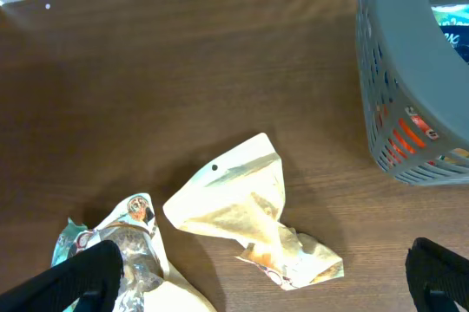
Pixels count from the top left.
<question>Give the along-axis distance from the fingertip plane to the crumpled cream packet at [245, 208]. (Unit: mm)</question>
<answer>194 mm</answer>
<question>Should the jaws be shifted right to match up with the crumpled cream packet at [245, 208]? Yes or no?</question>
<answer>no</answer>
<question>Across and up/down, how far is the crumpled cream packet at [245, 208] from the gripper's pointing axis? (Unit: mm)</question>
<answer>31 mm left, then 124 mm down</answer>
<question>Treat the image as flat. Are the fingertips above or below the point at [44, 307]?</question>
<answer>above</answer>
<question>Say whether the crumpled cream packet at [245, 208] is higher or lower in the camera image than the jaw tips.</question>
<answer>higher</answer>
